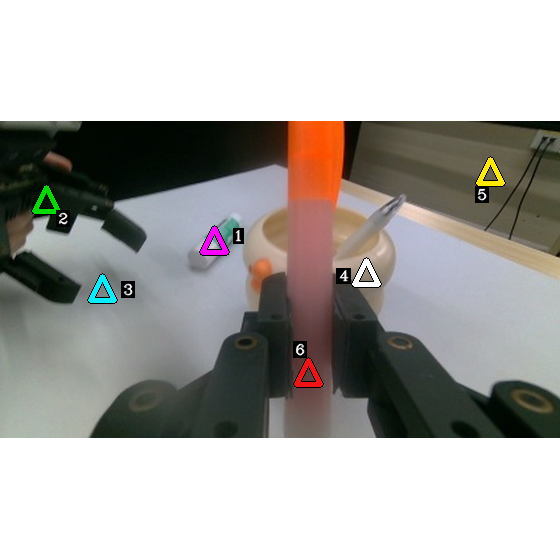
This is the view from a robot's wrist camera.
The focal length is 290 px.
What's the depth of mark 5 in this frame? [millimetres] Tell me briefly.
Mark 5 appears at a camera distance of 1195mm.
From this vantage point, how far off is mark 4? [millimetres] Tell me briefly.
The z-distance from the camera to mark 4 is 163mm.
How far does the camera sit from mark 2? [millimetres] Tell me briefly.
The camera sees mark 2 at a depth of 225mm.
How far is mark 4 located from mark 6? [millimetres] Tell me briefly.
Mark 4 and mark 6 are 94mm apart.
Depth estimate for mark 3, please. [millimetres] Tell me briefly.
In this image, the depth of mark 3 is roughly 289mm.
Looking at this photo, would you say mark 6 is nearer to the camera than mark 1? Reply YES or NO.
YES
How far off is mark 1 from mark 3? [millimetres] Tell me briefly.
The segment joining mark 3 and mark 1 has a length of 124mm.
